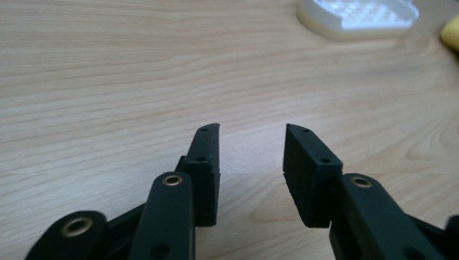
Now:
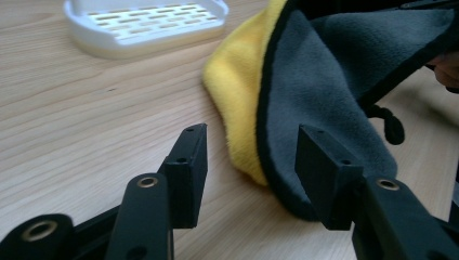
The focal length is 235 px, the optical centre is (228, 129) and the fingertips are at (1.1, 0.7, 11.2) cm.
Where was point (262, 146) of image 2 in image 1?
out of view
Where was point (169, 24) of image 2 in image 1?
[367, 19]
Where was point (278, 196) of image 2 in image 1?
out of view
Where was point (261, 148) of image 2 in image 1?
out of view
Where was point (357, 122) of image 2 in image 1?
out of view
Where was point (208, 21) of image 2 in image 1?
[395, 22]
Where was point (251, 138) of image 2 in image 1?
out of view
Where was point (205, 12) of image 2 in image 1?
[390, 14]
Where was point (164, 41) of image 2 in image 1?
[367, 31]
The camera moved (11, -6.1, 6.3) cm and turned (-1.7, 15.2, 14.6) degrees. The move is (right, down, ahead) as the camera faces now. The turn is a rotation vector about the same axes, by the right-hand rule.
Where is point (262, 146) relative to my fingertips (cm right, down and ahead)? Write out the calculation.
Same point in image 1: out of view, so can't triangulate
Depth by eye ~ 14.6 cm
Right of the camera = (x - centre x) * depth / focal length = (262 - 228) * 14.6 / 235 = 2.1 cm
Down from the camera = (y - centre y) * depth / focal length = (146 - 129) * 14.6 / 235 = 1.1 cm
Offset = (right, down, depth) - fingertips = (2.1, 1.1, 14.6) - (1.1, 0.7, 11.2) = (1.0, 0.4, 3.4) cm
Between the fingers? no
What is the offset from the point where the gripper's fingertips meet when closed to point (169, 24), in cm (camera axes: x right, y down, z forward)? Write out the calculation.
Same point in image 1: (367, 19)
Lens distortion: small
Corrected for the turn = (367, 19) rotated by (1.7, -15.2, -14.6) degrees = (266, 0)
Disparity in x = 266 - 169 = 97 px
Pixels from centre = 266 - 228 = 38 px
Depth = (focal length * move right - pixels from centre * move ahead) / disparity = (235 * 11 - 38 * 6.3) / 97 = (2585 - 239.4) / 97 = 2345.6 / 97 = 24.2 cm
Right of the camera = (x - centre x) * depth / focal length = (169 - 228) * 24.2 / 235 = -6.1 cm
Down from the camera = (y - centre y) * depth / focal length = (24 - 129) * 24.2 / 235 = -10.8 cm
Offset = (right, down, depth) - fingertips = (-6.1, -10.8, 24.2) - (1.1, 0.7, 11.2) = (-7.2, -11.5, 13.0) cm
Between the fingers? no
